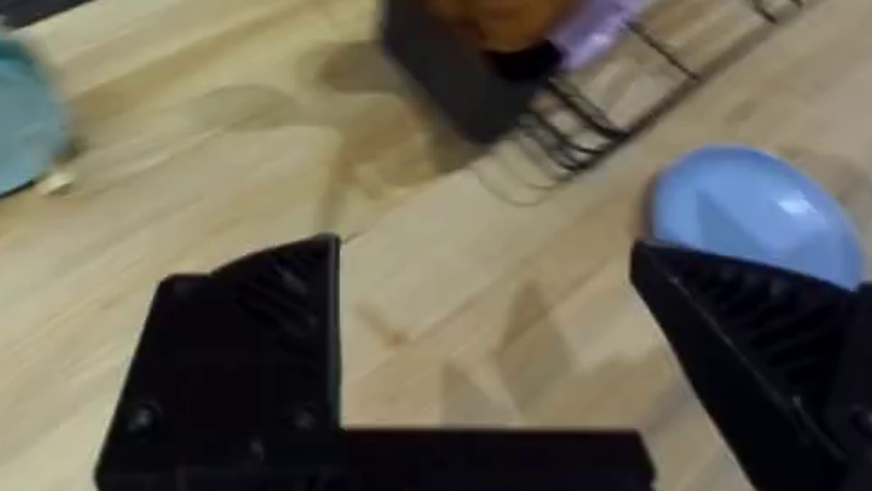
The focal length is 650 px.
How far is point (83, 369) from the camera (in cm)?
44.2
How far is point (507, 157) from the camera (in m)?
0.566
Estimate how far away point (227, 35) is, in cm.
59.1
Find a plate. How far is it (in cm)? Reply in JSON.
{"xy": [752, 209], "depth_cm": 56.7}
